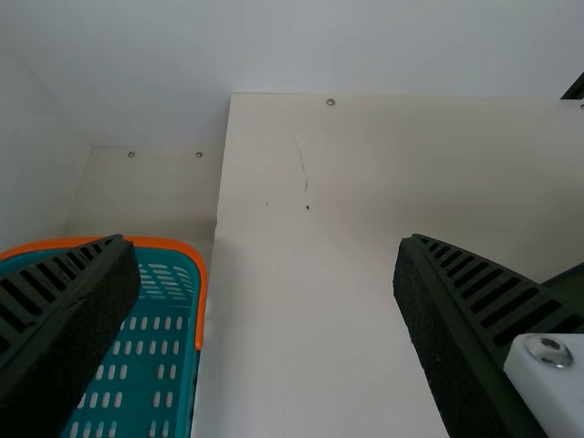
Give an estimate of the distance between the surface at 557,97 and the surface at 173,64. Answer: About 0.660 m.
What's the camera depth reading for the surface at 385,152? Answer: 0.562 m, roughly.
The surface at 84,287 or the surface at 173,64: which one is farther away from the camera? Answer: The surface at 173,64 is further away.
